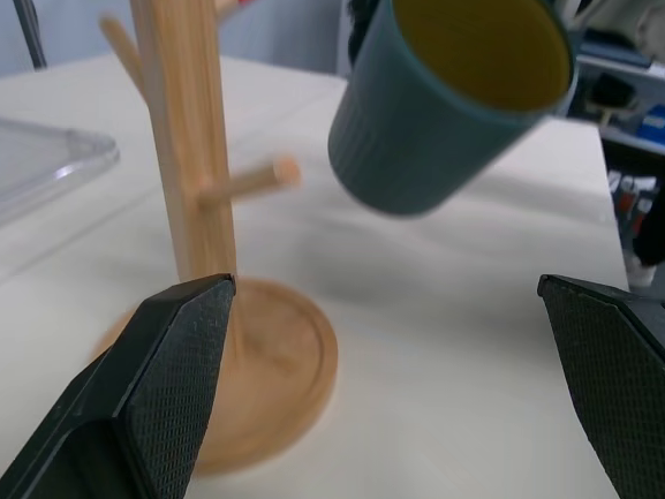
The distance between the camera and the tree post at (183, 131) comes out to 17.5 centimetres.
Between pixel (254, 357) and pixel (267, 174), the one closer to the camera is pixel (267, 174).
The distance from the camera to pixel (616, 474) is 7.1 centimetres.
